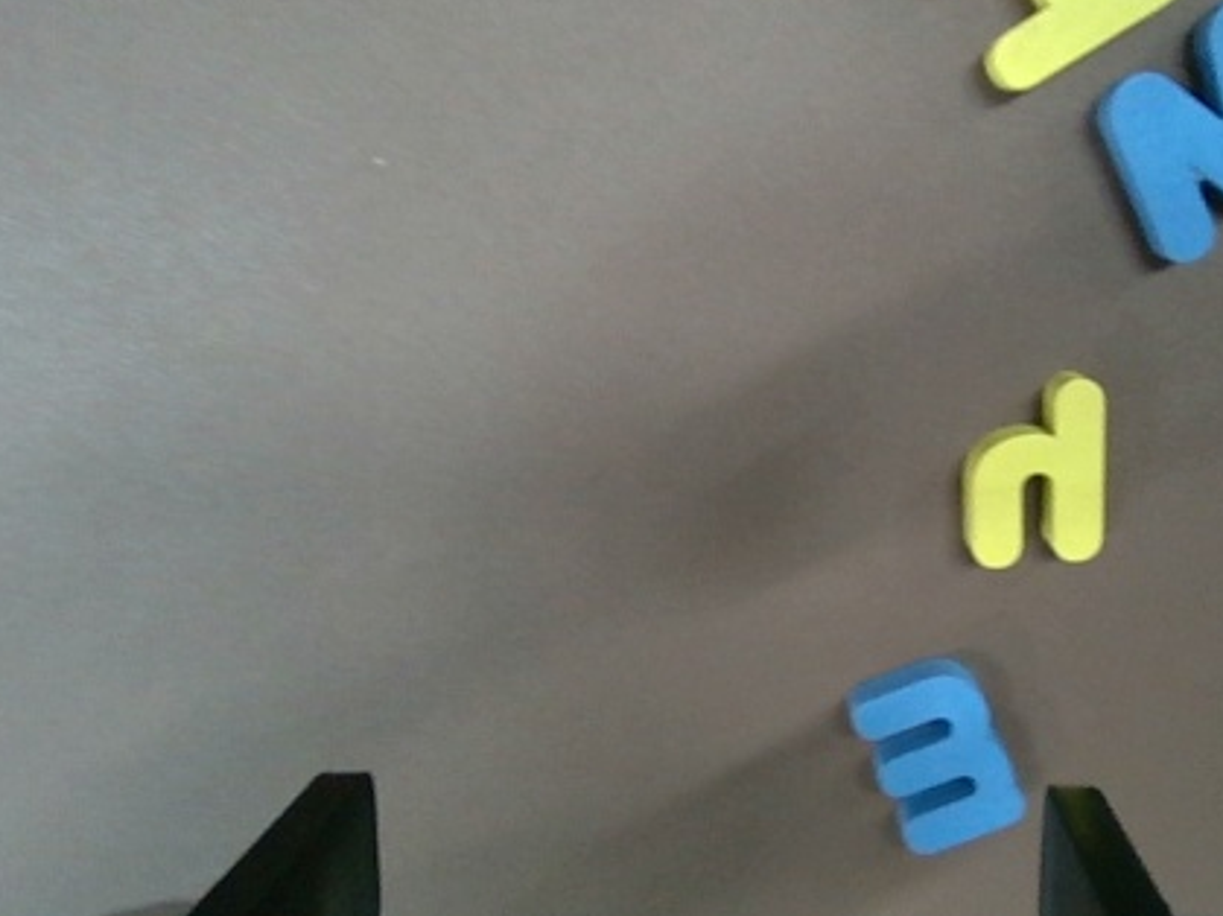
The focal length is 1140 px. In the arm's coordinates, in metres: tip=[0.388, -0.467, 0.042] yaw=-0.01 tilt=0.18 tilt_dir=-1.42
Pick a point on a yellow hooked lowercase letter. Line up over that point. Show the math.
Yellow hooked lowercase letter: pixel (1075, 474)
Going straight down, the gripper lands at: (719, 672)
Offset right in the image ≈ 0.064 m
Offset up in the image ≈ 0.040 m
Image right, in the arm's axes = (cos(yaw), sin(yaw)) = (cos(-0.01), sin(-0.01)) = (1.000, -0.010)
Image up, in the arm's axes = (-sin(yaw), cos(yaw)) = (0.010, 1.000)
Move = offset right · image right + offset up · image up = 0.064 · (1.000, -0.010) + 0.040 · (0.010, 1.000) = (0.064, 0.039) m
New position = tip + move = (0.388, -0.467) + (0.064, 0.039) = (0.452, -0.428) m
Distance to move = √(0.064² + 0.039²) = 0.075 m
Already lined up (within 0.02 m)? 0.075 ≥ 0.02, so no
